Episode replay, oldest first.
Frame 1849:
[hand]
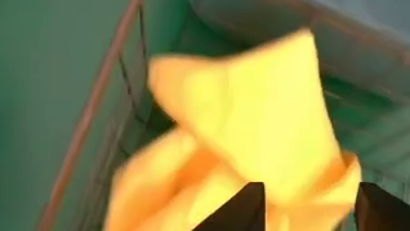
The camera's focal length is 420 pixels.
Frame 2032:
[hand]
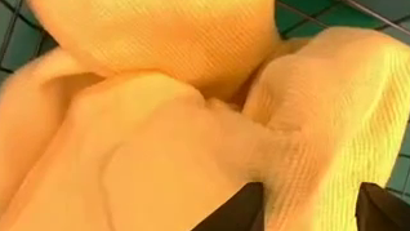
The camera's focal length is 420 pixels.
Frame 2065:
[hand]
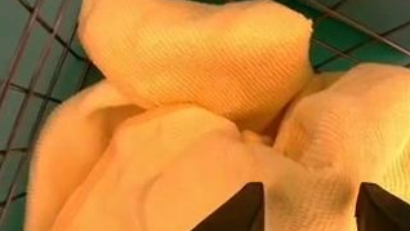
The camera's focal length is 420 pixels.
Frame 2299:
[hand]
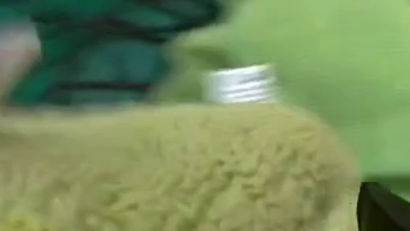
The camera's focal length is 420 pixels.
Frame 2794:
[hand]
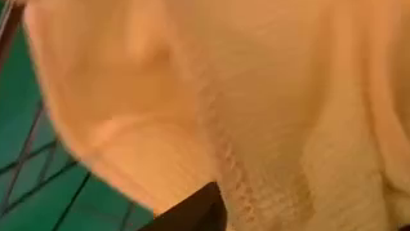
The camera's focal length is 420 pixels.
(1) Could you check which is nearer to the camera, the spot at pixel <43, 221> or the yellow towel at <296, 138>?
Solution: The yellow towel at <296, 138>
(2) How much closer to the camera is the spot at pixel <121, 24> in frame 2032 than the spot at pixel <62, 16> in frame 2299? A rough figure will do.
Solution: 10 centimeters
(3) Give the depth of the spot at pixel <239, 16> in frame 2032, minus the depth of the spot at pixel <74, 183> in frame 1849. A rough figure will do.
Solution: -13 centimeters
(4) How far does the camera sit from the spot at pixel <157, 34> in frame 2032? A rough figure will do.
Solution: 16 centimeters
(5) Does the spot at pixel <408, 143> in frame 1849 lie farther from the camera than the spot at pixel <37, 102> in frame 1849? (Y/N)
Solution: Y
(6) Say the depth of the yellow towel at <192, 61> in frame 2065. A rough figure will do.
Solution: 16 centimeters
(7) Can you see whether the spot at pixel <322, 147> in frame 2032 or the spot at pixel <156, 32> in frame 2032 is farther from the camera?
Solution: The spot at pixel <156, 32> in frame 2032
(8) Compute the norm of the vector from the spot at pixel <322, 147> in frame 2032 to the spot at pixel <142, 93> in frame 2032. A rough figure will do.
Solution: 8 centimeters
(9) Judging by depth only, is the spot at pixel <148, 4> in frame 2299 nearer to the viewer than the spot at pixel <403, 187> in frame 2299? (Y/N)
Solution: N
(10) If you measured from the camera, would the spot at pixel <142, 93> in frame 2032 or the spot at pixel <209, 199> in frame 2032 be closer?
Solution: The spot at pixel <209, 199> in frame 2032
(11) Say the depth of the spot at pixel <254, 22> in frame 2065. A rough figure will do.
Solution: 15 centimeters
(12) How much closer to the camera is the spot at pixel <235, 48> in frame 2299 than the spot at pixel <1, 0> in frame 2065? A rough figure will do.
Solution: 4 centimeters
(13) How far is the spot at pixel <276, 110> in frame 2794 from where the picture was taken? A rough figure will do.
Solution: 9 centimeters
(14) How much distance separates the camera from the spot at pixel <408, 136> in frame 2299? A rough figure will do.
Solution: 15 centimeters
